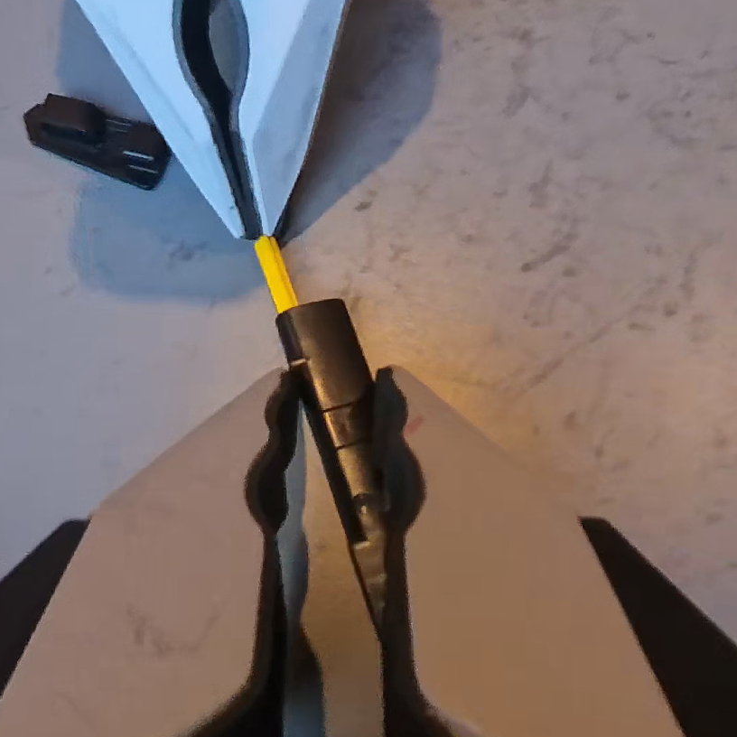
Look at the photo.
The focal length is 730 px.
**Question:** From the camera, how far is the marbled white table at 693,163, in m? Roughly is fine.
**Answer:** 0.17 metres

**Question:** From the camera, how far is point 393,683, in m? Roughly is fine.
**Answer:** 0.07 metres

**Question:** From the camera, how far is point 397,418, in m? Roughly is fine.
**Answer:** 0.12 metres

